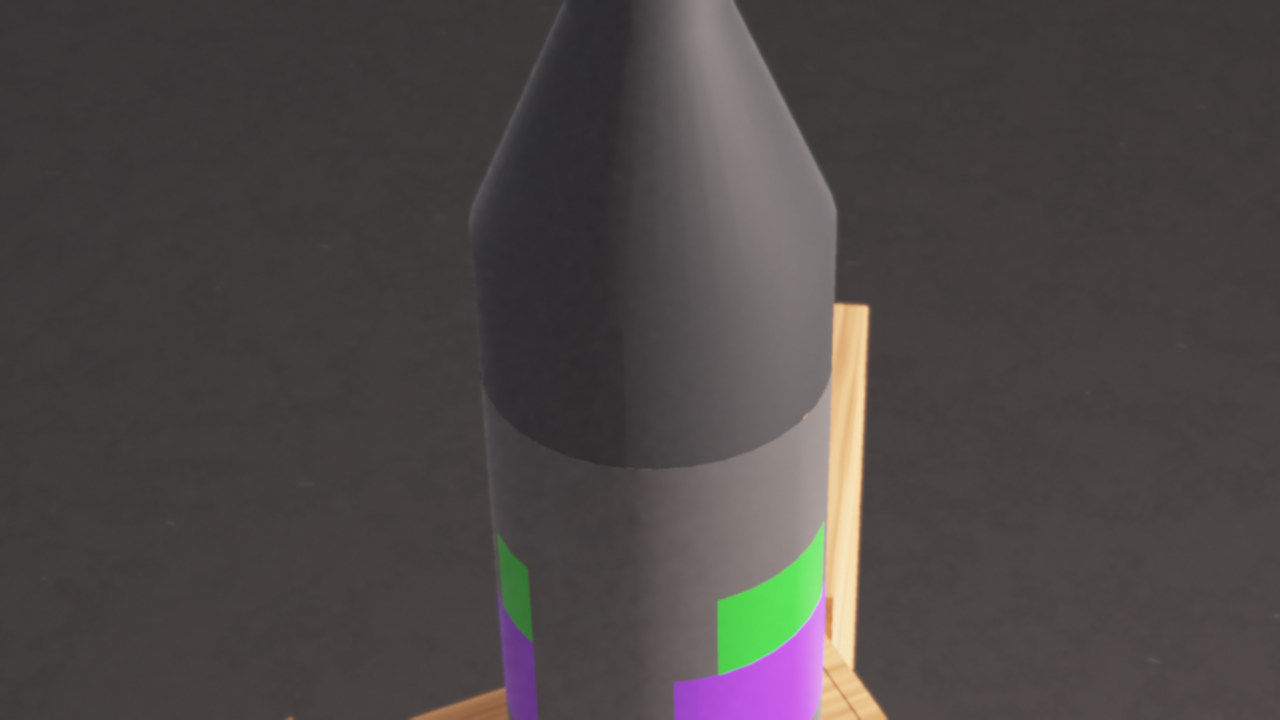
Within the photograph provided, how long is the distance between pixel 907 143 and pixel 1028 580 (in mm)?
464

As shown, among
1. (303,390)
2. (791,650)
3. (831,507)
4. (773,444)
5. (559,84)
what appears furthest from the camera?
(303,390)

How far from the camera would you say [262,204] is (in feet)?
5.77

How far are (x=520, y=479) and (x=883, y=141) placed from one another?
1.31 meters

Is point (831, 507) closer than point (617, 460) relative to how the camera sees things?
No

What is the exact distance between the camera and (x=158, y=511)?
150.3cm

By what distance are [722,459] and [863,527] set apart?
0.98 meters

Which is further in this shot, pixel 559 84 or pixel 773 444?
pixel 773 444

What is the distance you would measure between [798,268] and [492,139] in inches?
52.85

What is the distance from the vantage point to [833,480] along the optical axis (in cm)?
72.9

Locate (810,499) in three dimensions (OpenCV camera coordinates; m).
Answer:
(0.037, 0.030, 0.534)

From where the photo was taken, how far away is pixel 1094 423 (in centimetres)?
154.8

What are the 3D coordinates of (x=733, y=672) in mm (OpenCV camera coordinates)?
(21, 69, 545)

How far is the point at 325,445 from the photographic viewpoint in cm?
154.8

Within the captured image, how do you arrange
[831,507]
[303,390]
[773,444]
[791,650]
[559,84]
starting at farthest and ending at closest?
[303,390], [831,507], [791,650], [773,444], [559,84]

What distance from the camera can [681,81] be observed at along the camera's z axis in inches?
18.53

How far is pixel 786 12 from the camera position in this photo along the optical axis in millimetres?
1954

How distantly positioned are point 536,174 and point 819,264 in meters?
0.06

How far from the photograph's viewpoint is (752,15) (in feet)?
6.40

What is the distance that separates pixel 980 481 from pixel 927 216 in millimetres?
282

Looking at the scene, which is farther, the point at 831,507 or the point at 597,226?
the point at 831,507

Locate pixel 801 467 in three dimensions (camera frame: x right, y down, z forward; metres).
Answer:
(0.034, 0.023, 0.524)

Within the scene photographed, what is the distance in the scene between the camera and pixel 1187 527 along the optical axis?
1.47m
